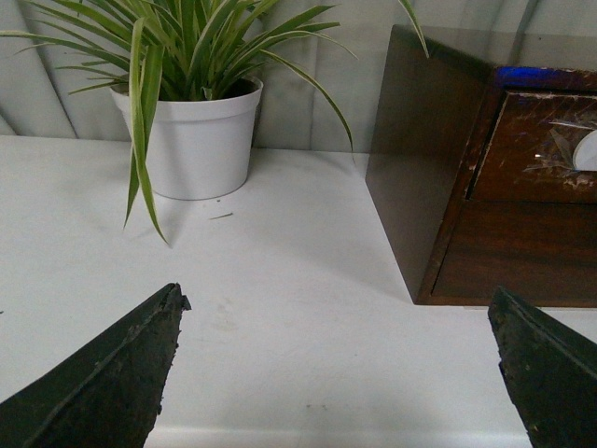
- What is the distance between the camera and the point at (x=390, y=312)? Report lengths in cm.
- Somewhere near 33.4 cm.
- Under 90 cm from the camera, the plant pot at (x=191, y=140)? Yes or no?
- yes
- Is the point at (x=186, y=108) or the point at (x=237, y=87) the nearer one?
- The closer one is the point at (x=186, y=108).
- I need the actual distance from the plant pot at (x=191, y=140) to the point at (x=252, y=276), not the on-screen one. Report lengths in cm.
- roughly 17.3 cm
